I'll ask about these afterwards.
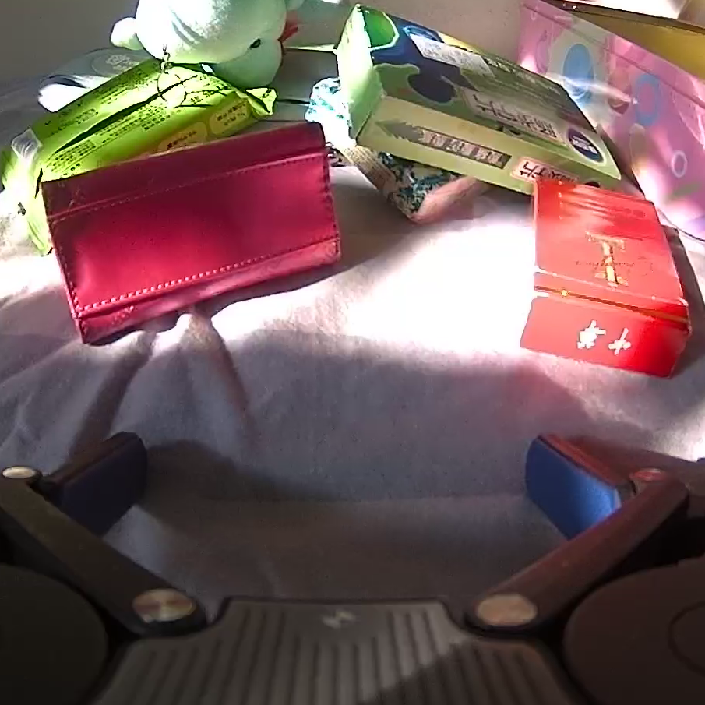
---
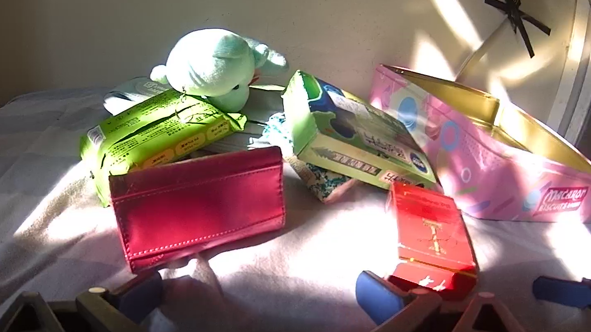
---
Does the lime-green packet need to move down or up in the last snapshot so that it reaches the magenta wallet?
Down.
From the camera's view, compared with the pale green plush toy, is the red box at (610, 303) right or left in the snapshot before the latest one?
Right.
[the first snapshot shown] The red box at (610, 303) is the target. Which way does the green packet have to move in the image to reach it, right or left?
Right.
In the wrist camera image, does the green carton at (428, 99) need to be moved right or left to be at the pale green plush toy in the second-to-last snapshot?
Left.
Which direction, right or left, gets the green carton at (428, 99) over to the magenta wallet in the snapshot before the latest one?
Left.
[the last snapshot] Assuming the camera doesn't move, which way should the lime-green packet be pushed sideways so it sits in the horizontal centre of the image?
Right.
